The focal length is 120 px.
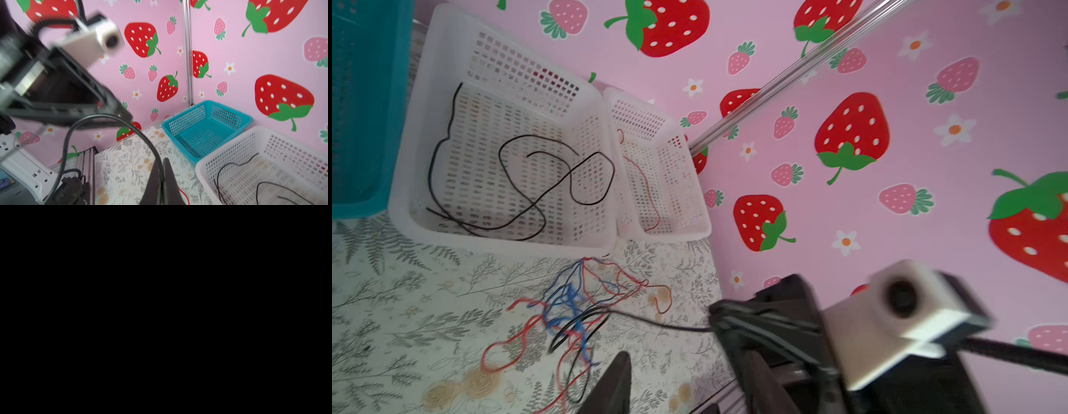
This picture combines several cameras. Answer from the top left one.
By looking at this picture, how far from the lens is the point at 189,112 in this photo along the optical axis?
0.647 meters

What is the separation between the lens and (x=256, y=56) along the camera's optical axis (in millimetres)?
476

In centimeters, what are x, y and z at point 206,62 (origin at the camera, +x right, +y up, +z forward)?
(26.9, 21.2, 70.0)

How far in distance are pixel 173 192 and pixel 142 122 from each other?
2.423ft

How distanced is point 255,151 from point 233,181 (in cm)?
16.1

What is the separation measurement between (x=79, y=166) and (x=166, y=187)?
701 mm

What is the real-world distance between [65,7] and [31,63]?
54.4 centimetres

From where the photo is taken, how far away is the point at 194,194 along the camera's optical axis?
15.40 inches

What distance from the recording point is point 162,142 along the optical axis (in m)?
0.615

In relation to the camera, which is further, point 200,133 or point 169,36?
point 169,36

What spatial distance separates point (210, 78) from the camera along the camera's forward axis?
28.06 inches

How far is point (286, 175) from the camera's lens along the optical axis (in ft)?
1.266

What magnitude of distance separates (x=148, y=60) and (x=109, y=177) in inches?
22.80

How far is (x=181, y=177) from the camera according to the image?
444mm

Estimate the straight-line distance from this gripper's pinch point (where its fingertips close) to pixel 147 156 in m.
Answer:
0.511

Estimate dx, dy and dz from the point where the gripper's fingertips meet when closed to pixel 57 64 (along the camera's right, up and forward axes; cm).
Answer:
(-9.5, 8.1, 1.1)

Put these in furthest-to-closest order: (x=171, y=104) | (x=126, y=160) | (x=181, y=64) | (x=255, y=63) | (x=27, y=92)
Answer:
1. (x=171, y=104)
2. (x=181, y=64)
3. (x=126, y=160)
4. (x=255, y=63)
5. (x=27, y=92)

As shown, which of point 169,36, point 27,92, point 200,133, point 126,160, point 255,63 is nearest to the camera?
point 27,92

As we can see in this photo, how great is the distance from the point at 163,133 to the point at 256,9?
0.656 m

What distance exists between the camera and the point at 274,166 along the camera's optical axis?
41.6 cm

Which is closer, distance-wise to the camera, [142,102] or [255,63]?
[255,63]

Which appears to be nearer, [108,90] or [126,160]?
[108,90]

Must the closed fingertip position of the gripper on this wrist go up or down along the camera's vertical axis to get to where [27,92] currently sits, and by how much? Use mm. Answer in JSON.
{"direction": "up", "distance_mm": 56}

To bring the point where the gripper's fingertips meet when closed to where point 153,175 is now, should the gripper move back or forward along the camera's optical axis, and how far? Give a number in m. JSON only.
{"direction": "back", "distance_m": 0.021}

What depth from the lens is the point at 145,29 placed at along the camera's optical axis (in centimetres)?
61.5

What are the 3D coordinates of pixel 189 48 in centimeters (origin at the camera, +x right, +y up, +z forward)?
(18.2, 31.6, 76.0)

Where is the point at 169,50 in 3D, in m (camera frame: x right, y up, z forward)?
(0.048, 0.289, 0.719)
